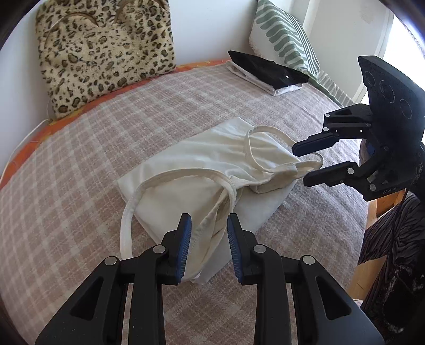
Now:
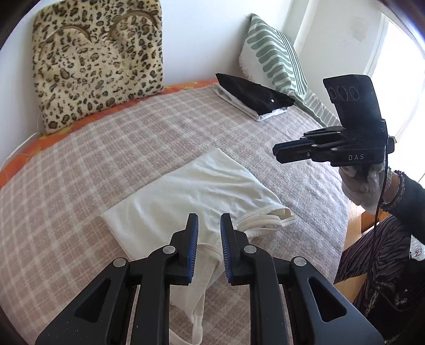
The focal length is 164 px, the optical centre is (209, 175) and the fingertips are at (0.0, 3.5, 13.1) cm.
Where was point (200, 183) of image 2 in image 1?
[219, 146]
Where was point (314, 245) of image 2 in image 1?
[340, 218]
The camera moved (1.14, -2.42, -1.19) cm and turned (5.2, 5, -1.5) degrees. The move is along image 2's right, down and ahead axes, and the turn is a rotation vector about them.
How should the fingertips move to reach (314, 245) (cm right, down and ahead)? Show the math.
Same point in image 1: (340, 218)
Lens distortion: too large to triangulate
Estimated depth: about 20.3 cm
Right of the camera: about 16.7 cm
Down from the camera: about 11.0 cm
From the fingertips = (right, down, depth) - fingertips = (16.7, 11.0, 20.3) - (0.0, 3.5, 13.1) = (16.7, 7.5, 7.2) cm
Is that point where the fingertips would close? no
